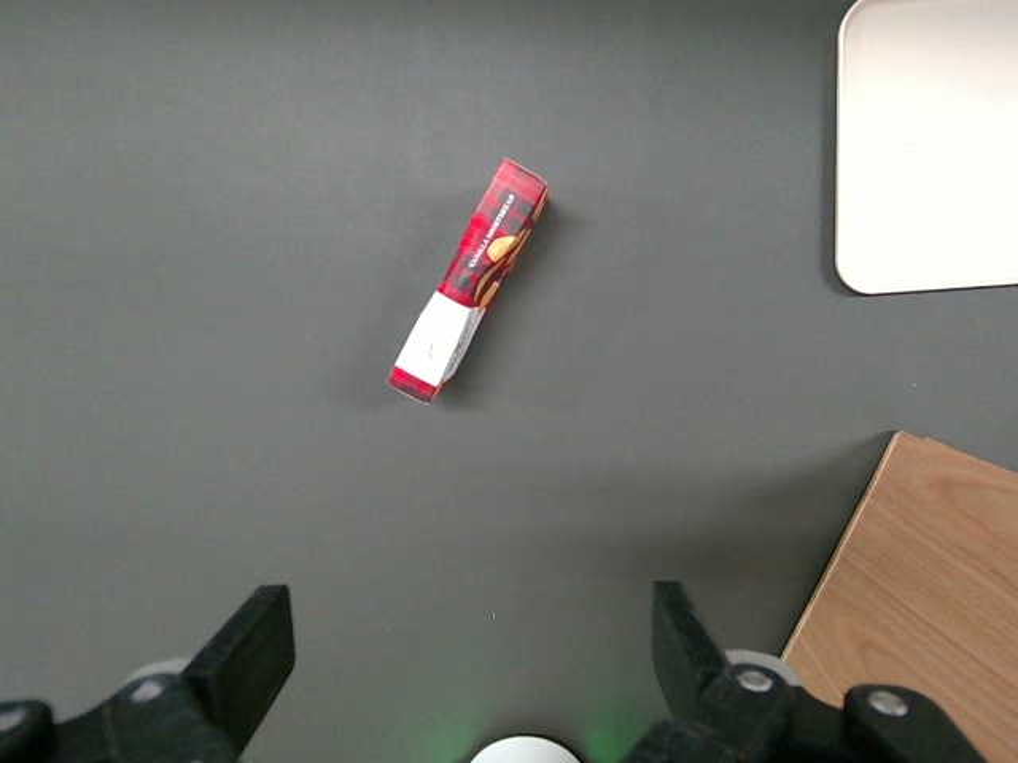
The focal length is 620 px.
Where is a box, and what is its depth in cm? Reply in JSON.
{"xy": [514, 199], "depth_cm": 49.3}
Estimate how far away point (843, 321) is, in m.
0.598
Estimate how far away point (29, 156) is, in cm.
60.5
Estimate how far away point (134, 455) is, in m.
0.648
